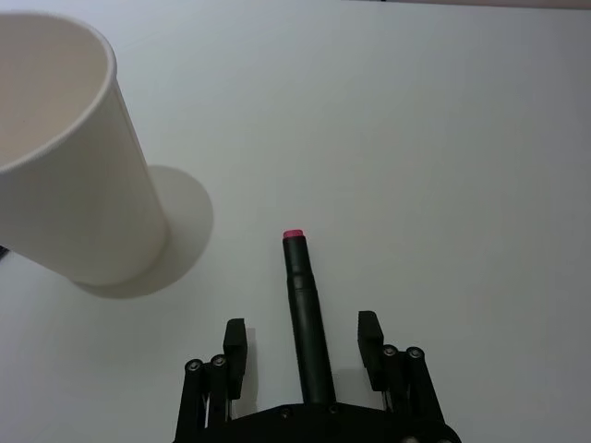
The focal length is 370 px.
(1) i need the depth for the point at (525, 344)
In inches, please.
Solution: Roughly 8.1 inches from the viewpoint.
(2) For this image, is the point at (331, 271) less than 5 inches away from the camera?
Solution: No.
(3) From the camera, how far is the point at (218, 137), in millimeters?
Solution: Depth: 278 millimeters.
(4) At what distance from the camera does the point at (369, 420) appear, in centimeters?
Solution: I'd estimate 10.8 centimeters.
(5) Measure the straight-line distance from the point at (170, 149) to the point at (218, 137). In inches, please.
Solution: Just about 1.5 inches.
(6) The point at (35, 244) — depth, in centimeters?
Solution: Around 15.2 centimeters.
